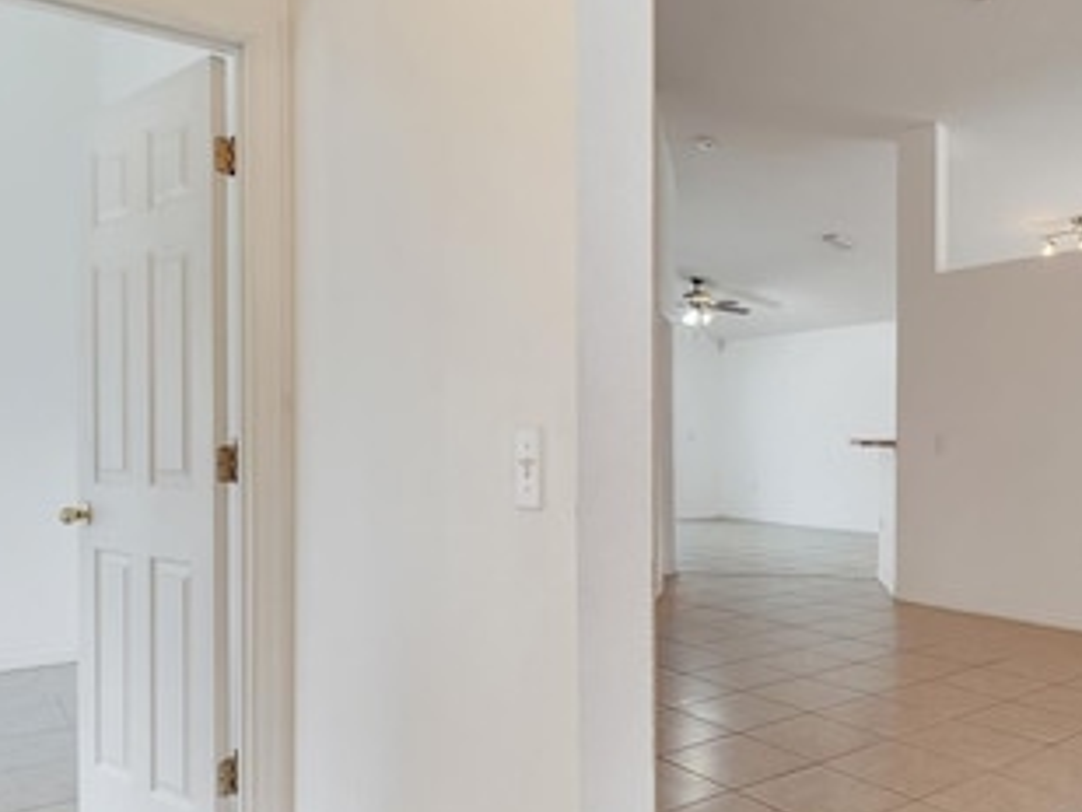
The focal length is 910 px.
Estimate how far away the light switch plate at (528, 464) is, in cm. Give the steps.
Opposite edges: (528, 428), (529, 511)
Actual size ≈ 12.1 cm
Apparent size = √((529 - 528)² + (511 - 428)²) = 83 px
Depth = focal length · actual size / apparent size = 910 · 12.1 / 83 = 132.7 cm
